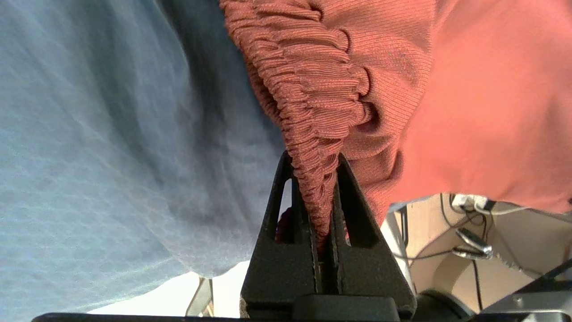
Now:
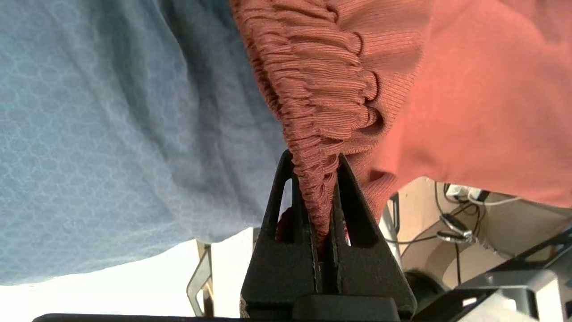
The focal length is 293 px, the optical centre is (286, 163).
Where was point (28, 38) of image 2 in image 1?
out of view
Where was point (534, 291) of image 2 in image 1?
[569, 315]
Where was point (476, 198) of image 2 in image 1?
[483, 208]
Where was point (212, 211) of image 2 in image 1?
[218, 246]
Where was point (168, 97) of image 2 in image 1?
[164, 108]
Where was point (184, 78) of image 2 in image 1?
[185, 83]
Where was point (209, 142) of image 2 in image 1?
[215, 163]
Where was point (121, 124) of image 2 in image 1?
[102, 144]
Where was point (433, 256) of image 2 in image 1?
[441, 268]
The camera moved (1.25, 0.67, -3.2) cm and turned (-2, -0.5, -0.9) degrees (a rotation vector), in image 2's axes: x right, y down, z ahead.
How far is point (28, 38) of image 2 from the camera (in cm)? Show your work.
In image 1: out of view, so can't triangulate
Depth ≈ 12.5 cm
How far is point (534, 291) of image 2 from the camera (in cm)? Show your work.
In image 1: (569, 315)
Lens distortion: small
With the camera's turn undone = (569, 315) rotated by (2, 0.5, 0.9) degrees = (567, 308)
Disparity in x = 567 - 534 = 33 px
Pixels from centre = 567 - 286 = 281 px
Depth = (focal length · move right - pixels from centre · move ahead) / disparity = (293 · 1.25 - 281 · (-3.2)) / 33 = (366.25 - (-899.2)) / 33 = 1265.45 / 33 = 38.3 cm
